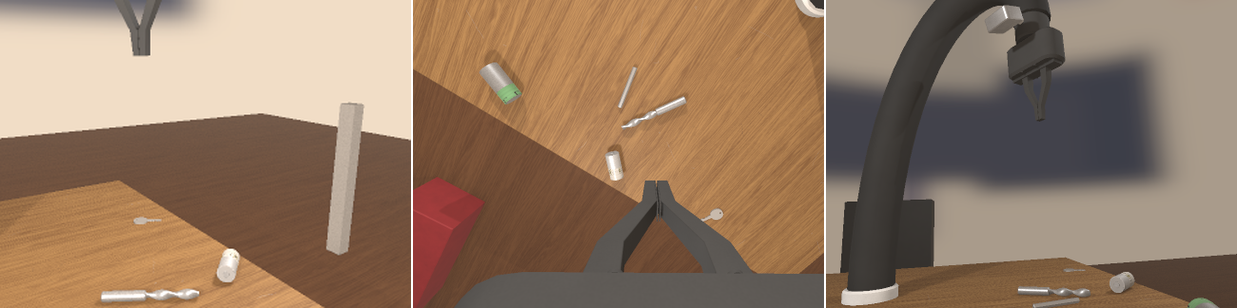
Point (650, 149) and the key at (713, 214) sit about 19.4 cm from each other.
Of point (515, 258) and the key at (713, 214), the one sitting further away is point (515, 258).
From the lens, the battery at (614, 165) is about 46.4 cm away.
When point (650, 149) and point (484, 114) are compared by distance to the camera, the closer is point (650, 149).
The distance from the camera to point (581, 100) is 45.6 cm.
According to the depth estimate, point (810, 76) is 38.9 cm from the camera.
